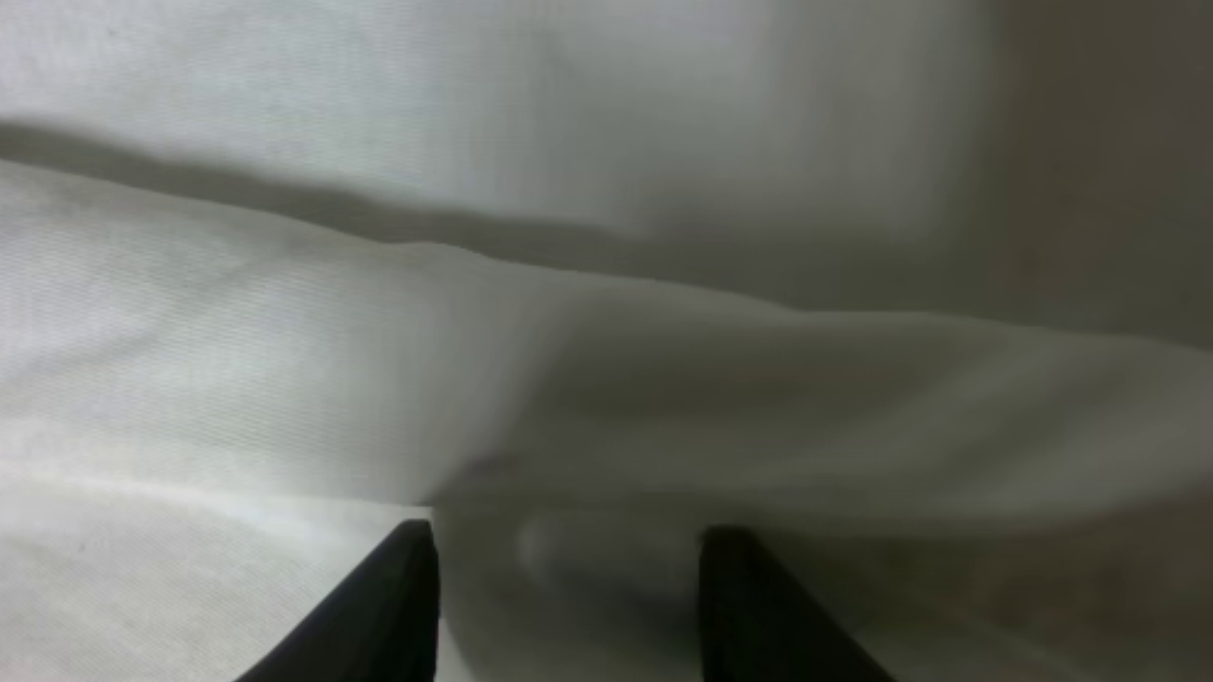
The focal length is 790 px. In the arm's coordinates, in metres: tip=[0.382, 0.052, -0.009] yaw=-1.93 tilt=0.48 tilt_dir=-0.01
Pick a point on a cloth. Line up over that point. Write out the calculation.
Cloth: pixel (602, 203)
Where the gripper would land: (573, 573)
Error right in the image: about 0.003 m
Error up in the image: about 0.046 m
Image right, in the arm's axes = (cos(yaw), sin(yaw)) = (cos(-1.93), sin(-1.93)) = (-0.352, -0.936)
Image up, in the arm's axes = (-sin(yaw), cos(yaw)) = (0.936, -0.352)
Move = error right * image right + error up * image up = 0.003 * (-0.352, -0.936) + 0.046 * (0.936, -0.352) = (0.042, -0.019) m
Goal = tip + move = (0.382, 0.052) + (0.042, -0.019) = (0.424, 0.033) m
Length of the move = sqrt(0.042^2 + (-0.019)^2) = 0.046 m
Already lined up (within 0.02 m)? 0.046 >= 0.02, so no
